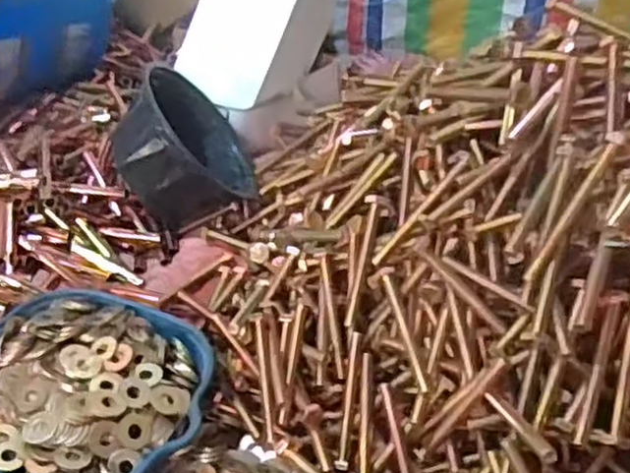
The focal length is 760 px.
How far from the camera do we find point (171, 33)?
1.092 m

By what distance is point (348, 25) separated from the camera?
113.3cm

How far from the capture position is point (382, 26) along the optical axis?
1.115m

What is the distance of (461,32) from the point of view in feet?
3.587

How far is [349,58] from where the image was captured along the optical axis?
1132mm

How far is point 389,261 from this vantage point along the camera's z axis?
60.3cm

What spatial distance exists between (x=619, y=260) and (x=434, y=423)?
0.161 metres

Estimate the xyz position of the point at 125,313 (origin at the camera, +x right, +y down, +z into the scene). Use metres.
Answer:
(-0.153, 0.062, 0.598)

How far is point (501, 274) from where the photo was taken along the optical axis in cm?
58.8

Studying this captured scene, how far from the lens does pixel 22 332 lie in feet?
1.891

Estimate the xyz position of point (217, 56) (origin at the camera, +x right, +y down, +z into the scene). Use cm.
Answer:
(-11.6, -20.5, 90.3)

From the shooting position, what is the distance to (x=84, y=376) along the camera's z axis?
538 mm

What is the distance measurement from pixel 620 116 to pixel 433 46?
22.28 inches

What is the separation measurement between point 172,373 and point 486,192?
0.891 feet

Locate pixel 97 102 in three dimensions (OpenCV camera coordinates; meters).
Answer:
(-0.260, -0.158, 0.903)

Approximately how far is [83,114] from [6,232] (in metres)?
0.197
